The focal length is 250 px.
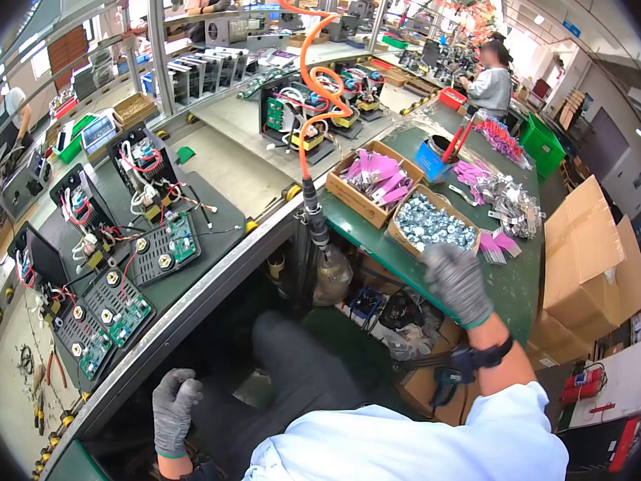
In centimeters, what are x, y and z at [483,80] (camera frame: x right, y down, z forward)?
(107.3, -106.0, 110.0)

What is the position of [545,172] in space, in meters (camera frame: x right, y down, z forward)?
(2.191, -0.666, 1.565)

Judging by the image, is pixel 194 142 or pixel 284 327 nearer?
pixel 284 327

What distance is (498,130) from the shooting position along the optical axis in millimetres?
930

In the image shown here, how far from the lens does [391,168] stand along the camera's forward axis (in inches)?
22.26

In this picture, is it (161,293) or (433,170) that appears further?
(433,170)

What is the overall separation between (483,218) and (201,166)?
2.989 feet

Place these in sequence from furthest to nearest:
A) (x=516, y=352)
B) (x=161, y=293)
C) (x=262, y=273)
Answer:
(x=262, y=273) → (x=161, y=293) → (x=516, y=352)

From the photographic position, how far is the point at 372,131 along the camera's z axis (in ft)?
2.475

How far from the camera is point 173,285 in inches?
16.44

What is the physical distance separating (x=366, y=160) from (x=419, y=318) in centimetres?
80.1

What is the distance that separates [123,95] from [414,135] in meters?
1.620

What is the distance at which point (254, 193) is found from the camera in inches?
25.43

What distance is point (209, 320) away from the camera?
1.088m

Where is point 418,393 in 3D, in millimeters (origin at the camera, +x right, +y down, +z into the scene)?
(416, 651, 836)

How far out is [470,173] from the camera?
0.712m

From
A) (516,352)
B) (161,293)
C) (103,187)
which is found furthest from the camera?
(103,187)

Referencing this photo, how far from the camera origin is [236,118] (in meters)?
0.717

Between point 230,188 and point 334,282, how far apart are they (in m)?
0.488

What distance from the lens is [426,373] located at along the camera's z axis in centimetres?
88.8

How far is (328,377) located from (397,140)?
2.380 ft

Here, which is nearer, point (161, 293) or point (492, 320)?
point (492, 320)

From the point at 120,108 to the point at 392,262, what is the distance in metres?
1.154
